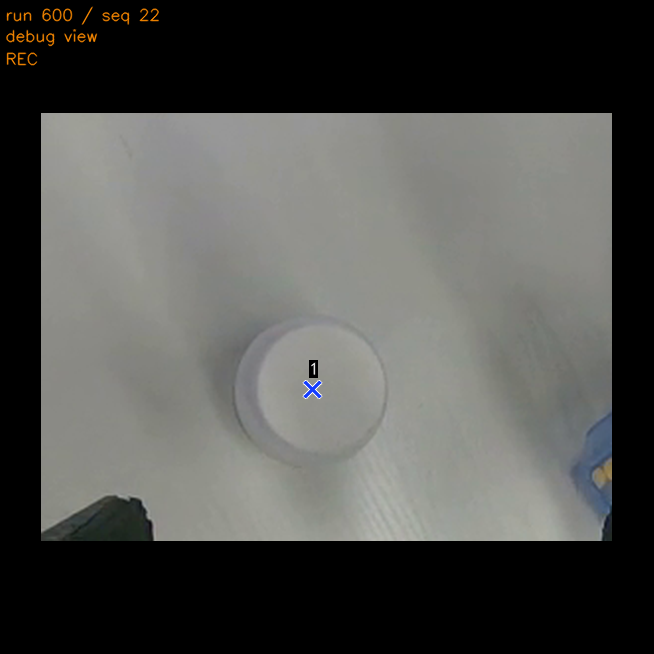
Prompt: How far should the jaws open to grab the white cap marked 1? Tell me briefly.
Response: 0.047 m wide.

